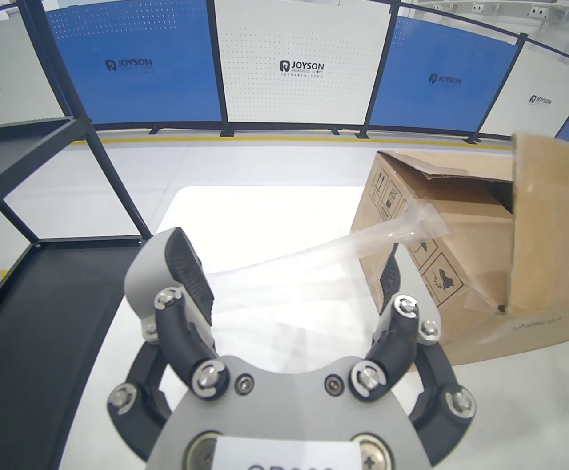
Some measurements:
How far from the camera would you say the spot at (148, 383) is?
A. 0.04 m
B. 0.07 m
Answer: B
the depth at the box near (474, 255)?
A. 0.17 m
B. 0.30 m
Answer: A
What's the distance from my viewpoint to the spot at (317, 91)?
A. 4.14 m
B. 0.98 m
C. 2.01 m
Answer: C
Which of these is closer to the viewer: the spot at (102, 305) or the spot at (405, 127)?
A. the spot at (102, 305)
B. the spot at (405, 127)
Answer: A
Does the spot at (485, 385) appear deeper in the image than the spot at (453, 88)?
A. No
B. Yes
Answer: A
What's the length of the vector from the spot at (482, 354) to the box near (474, 255)?
A. 0.07 m
B. 0.03 m
C. 0.15 m
D. 0.02 m
Answer: C
